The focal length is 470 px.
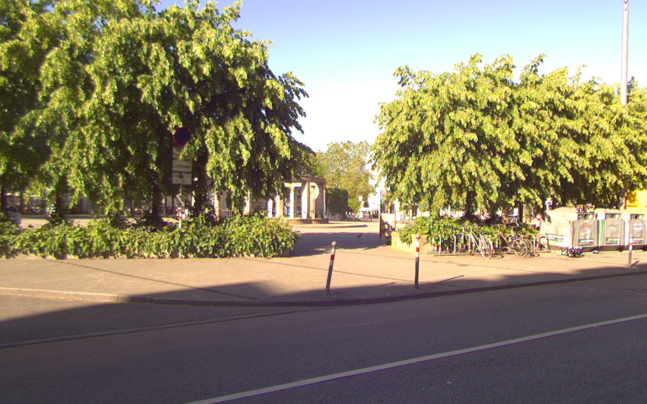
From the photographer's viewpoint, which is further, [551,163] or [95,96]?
[551,163]

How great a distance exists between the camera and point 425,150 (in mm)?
16404

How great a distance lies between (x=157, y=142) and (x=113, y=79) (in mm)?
1891

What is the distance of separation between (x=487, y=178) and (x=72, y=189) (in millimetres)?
12394

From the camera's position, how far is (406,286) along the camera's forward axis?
30.8 ft

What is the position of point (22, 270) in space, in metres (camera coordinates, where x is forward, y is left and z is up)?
(10.53, 6.48, -1.43)

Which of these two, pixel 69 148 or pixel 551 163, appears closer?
pixel 69 148

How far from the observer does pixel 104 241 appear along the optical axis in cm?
1328

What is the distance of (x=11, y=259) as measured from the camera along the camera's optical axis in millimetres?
12228

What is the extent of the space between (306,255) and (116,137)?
6031 mm

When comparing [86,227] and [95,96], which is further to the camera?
[86,227]

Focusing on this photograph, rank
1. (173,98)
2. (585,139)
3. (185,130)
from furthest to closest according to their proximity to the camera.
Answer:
(585,139) → (185,130) → (173,98)

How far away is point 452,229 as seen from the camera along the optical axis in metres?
16.0

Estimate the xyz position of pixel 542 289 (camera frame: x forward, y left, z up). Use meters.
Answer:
(9.15, -4.43, -1.69)

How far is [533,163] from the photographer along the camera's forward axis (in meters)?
17.8

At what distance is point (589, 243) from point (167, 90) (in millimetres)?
15378

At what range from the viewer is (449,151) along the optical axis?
49.6 feet

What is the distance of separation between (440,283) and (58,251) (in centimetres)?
1035

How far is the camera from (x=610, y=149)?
17.5 m

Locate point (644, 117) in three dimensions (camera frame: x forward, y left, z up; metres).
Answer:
(19.42, -13.94, 3.53)

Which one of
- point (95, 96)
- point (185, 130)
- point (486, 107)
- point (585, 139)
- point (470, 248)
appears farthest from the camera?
point (585, 139)

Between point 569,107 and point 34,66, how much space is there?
17464mm

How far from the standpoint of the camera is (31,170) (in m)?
12.6
